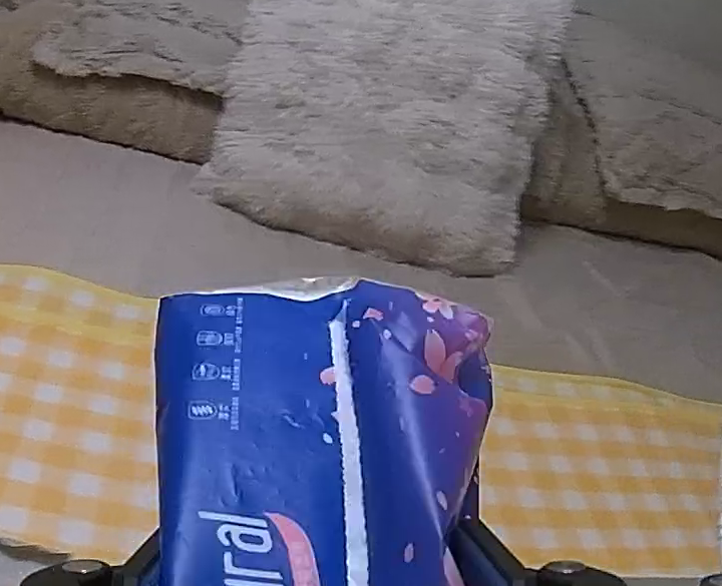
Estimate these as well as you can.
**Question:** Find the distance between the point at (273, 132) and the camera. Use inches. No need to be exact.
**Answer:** Somewhere near 31 inches.

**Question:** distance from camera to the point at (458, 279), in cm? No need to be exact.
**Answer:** Looks like 80 centimetres.

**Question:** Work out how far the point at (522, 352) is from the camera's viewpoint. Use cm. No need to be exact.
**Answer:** Its depth is about 70 centimetres.

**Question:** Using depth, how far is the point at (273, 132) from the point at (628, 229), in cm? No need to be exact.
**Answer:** 54 centimetres or so.

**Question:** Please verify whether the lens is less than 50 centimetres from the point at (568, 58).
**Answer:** Nope

